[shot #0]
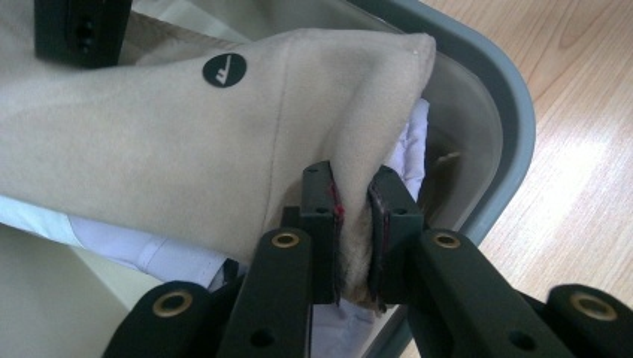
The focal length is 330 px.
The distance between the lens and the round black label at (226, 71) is 3.8 in.
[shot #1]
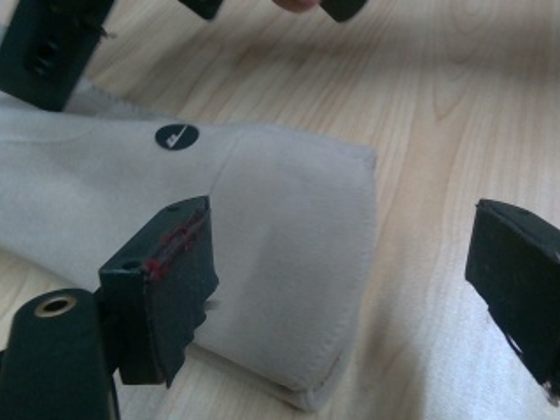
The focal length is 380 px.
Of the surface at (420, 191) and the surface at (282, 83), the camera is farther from the surface at (282, 83).
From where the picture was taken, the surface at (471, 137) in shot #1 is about 6.7 in away.
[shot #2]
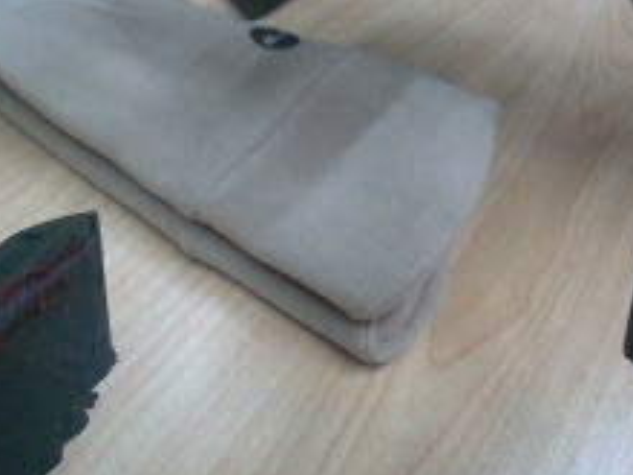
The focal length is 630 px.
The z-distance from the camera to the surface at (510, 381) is 6.0 in.
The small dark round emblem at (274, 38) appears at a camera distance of 7.2 in.
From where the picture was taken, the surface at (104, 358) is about 3.7 in away.
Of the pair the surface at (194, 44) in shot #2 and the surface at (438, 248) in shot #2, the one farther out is the surface at (194, 44) in shot #2.
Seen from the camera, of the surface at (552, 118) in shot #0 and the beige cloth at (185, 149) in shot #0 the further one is the surface at (552, 118) in shot #0.
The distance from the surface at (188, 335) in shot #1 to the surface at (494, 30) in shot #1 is 9.4 in.
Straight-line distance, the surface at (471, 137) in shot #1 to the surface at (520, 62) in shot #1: 2.7 in.
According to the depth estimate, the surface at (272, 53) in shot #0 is 3.8 in from the camera.
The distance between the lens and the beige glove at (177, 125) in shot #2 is 6.8 in.
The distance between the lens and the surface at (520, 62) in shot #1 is 7.8 in.
